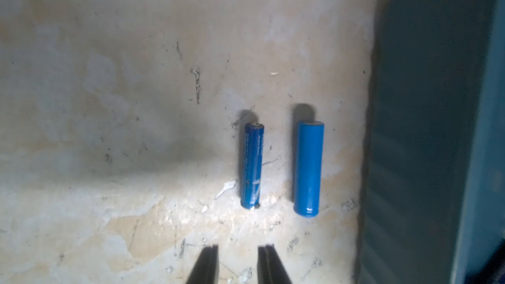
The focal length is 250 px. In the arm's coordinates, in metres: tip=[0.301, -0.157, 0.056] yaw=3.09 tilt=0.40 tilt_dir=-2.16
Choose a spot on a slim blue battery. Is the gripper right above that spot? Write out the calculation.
Slim blue battery: at (252, 164)
Where the gripper would land: (230, 204)
Offset right in the picture ≈ 0.011 m
Offset up in the picture ≈ 0.025 m
Picture right, in the arm's axes = (cos(yaw), sin(yaw)) = (cos(3.09), sin(3.09)) = (-0.999, 0.052)
Picture up, in the arm's axes = (-sin(yaw), cos(yaw)) = (-0.052, -0.999)
Move = offset right × picture right + offset up × picture up = 0.011 × (-0.999, 0.052) + 0.025 × (-0.052, -0.999) = (-0.012, -0.024) m
Goal = tip + move = (0.301, -0.157) + (-0.012, -0.024) = (0.289, -0.181) m
Distance to move = √((-0.012)² + (-0.024)²) = 0.027 m
Lined up (within 0.02 m)? 0.027 ≥ 0.02, so no
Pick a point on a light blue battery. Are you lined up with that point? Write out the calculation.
Light blue battery: at (309, 168)
Where the gripper would land: (230, 204)
Offset right in the picture ≈ 0.040 m
Offset up in the picture ≈ 0.021 m
Picture right, in the arm's axes = (cos(yaw), sin(yaw)) = (cos(3.09), sin(3.09)) = (-0.999, 0.052)
Picture up, in the arm's axes = (-sin(yaw), cos(yaw)) = (-0.052, -0.999)
Move = offset right × picture right + offset up × picture up = 0.040 × (-0.999, 0.052) + 0.021 × (-0.052, -0.999) = (-0.041, -0.019) m
Goal = tip + move = (0.301, -0.157) + (-0.041, -0.019) = (0.260, -0.176) m
Distance to move = √((-0.041)² + (-0.019)²) = 0.045 m
Lined up (within 0.02 m)? 0.045 ≥ 0.02, so no
